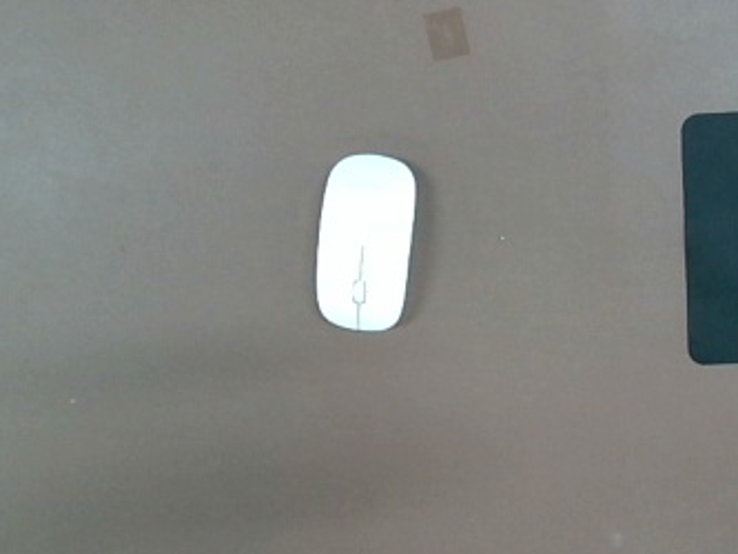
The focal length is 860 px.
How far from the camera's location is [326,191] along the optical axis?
56.0cm

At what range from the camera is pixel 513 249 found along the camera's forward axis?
1.803 feet

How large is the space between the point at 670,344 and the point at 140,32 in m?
0.394

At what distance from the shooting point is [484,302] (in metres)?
0.558

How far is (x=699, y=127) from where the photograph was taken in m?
0.519

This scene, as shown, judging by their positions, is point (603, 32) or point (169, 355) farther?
point (169, 355)

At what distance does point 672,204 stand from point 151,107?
0.339 metres

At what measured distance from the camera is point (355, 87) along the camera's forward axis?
0.551m

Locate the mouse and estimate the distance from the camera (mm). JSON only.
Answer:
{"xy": [366, 242], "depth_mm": 559}

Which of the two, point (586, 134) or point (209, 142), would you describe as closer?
point (586, 134)

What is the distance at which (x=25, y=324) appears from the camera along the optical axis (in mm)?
610

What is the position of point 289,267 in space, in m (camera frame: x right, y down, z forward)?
(-0.050, -0.007, 0.575)

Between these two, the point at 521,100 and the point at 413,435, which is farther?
the point at 413,435

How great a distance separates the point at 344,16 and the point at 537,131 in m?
0.141

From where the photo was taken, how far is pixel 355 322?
569 millimetres

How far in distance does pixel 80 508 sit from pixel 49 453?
4.4 cm

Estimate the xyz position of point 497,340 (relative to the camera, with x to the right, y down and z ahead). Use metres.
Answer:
(0.085, 0.041, 0.560)

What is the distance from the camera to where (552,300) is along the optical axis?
550mm
